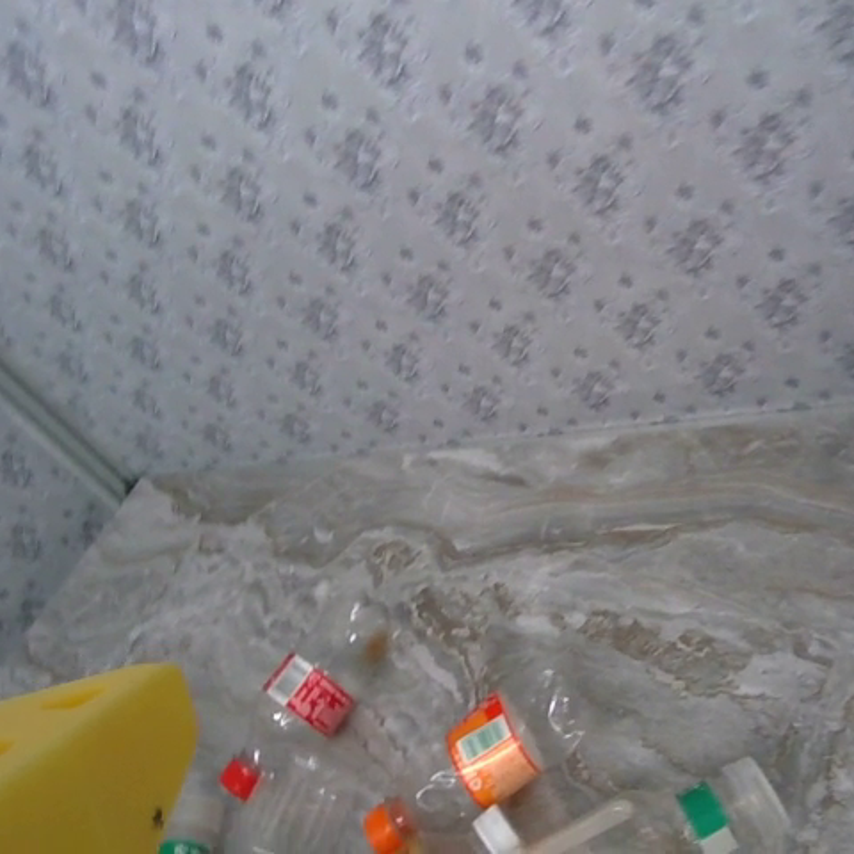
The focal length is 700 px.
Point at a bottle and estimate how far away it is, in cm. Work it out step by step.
Pixel: (306, 698)
Edges: (244, 800), (370, 599)
Apparent size = sqrt((370 - 244)^2 + (800 - 599)^2) = 237 px
True size: about 17.6 cm
Depth = focal length * true size / apparent size = 700 * 17.6 / 237 = 52.0 cm
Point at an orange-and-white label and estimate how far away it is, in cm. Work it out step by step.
Pixel: (493, 764)
Edges: (468, 716), (511, 793)
Apparent size = sqrt((511 - 468)^2 + (793 - 716)^2) = 88 px
True size: about 5.1 cm
Depth = focal length * true size / apparent size = 700 * 5.1 / 88 = 40.6 cm
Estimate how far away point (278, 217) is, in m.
0.583
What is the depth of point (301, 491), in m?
0.747
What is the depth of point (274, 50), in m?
0.484
